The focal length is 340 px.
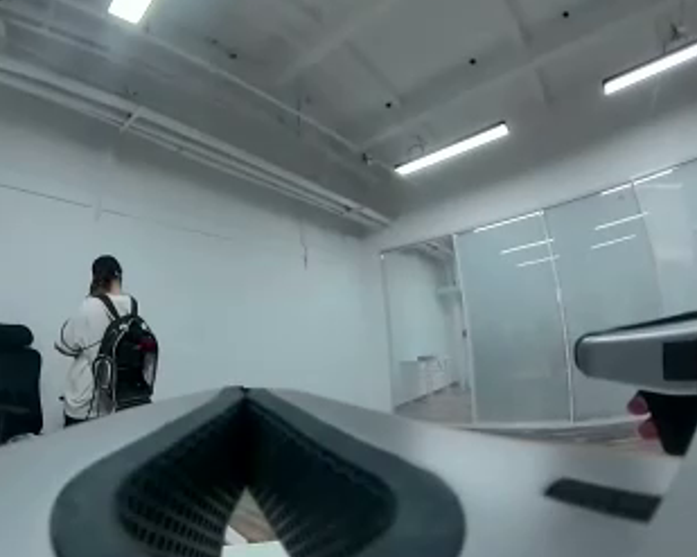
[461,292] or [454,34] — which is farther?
[461,292]

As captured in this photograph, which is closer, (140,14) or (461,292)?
(140,14)

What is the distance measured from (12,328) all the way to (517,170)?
5.076 m

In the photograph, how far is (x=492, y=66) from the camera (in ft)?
10.193

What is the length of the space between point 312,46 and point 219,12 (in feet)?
2.788

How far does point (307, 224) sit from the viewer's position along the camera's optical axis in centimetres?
417.7

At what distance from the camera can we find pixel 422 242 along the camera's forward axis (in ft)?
15.195

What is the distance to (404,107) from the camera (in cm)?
372.6

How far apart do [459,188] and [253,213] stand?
2.663 m

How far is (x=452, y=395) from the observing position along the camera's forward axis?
425.0 cm

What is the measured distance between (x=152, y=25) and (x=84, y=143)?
3.830 feet

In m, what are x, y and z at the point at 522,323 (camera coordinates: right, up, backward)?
(1.940, -0.522, -3.871)

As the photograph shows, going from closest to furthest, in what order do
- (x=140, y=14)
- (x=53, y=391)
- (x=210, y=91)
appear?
(x=140, y=14) → (x=53, y=391) → (x=210, y=91)

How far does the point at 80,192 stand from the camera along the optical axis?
1905 millimetres

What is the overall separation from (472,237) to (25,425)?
4633mm

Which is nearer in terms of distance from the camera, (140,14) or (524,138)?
(140,14)

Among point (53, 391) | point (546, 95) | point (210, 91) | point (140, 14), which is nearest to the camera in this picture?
point (140, 14)

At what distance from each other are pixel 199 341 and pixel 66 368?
110.3 cm

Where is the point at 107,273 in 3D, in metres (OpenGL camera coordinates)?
(-1.343, -0.011, -1.600)

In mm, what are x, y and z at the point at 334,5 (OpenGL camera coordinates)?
(25, 2205, -2299)

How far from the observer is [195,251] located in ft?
8.980

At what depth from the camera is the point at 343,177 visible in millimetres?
4650

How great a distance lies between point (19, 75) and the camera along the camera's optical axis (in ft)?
3.926
